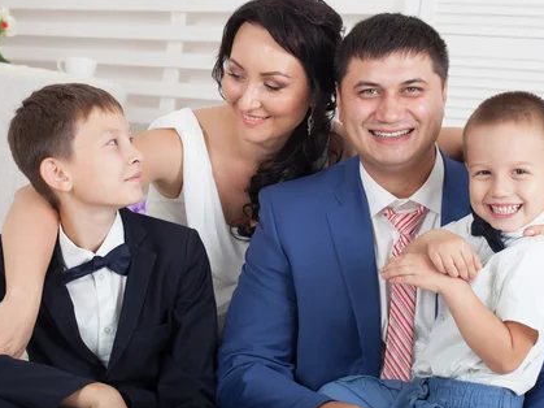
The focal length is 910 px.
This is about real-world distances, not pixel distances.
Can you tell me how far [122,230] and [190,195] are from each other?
13.0 inches

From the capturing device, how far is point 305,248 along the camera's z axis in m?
1.81

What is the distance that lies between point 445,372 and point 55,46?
3.16 m

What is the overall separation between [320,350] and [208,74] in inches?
89.0

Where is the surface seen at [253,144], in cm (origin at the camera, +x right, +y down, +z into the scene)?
(-4, -14, 210)

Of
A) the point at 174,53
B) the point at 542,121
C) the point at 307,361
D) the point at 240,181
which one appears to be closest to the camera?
the point at 542,121

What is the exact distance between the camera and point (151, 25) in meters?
3.94

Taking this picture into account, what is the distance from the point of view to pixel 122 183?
1731 millimetres

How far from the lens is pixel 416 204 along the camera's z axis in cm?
184

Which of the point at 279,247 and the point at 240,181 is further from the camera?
the point at 240,181

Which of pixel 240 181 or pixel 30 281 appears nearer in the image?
pixel 30 281

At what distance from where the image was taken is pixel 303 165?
2100 mm

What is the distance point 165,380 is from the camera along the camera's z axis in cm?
175

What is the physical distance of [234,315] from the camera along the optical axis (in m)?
1.83

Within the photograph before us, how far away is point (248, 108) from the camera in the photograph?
1.94 metres

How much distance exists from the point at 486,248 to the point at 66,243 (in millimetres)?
792

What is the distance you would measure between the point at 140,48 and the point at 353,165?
238 cm

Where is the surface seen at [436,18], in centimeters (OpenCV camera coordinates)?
(59, -66, 324)

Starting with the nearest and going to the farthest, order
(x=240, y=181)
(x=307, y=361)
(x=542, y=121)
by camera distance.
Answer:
(x=542, y=121) < (x=307, y=361) < (x=240, y=181)

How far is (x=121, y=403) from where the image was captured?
5.14 feet

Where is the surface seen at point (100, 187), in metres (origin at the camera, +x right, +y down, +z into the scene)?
(-0.33, -0.03, 1.73)

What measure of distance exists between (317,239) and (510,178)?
17.6 inches

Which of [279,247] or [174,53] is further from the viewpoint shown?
[174,53]
